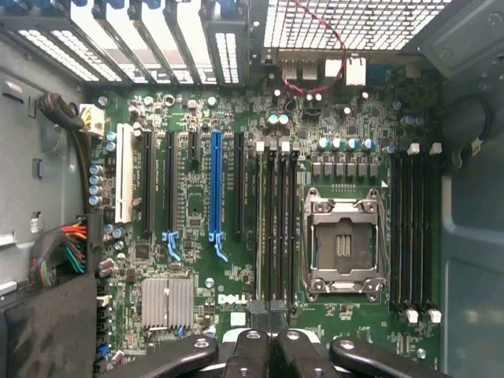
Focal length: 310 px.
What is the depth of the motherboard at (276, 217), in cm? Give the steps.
Physical size ≈ 30.8 cm
Opposite edges: (104, 218), (439, 217)
Size in pixels = √((439 - 104)² + (218 - 217)²) = 335 px
Depth = focal length · physical size / size in pixels = 310 · 30.8 / 335 = 28.5 cm
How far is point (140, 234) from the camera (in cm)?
28.3
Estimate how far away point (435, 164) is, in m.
0.285
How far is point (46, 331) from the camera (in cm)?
19.4
